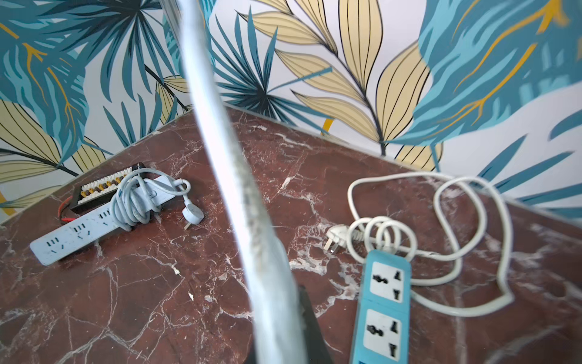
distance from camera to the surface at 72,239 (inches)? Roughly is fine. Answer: 14 inches
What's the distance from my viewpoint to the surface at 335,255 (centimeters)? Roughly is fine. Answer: 32 centimeters
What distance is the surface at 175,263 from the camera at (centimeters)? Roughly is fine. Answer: 34 centimeters
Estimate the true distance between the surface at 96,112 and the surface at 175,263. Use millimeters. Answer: 511 millimeters
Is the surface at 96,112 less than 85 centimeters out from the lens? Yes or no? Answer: Yes
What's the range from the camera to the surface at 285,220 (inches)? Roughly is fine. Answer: 15 inches
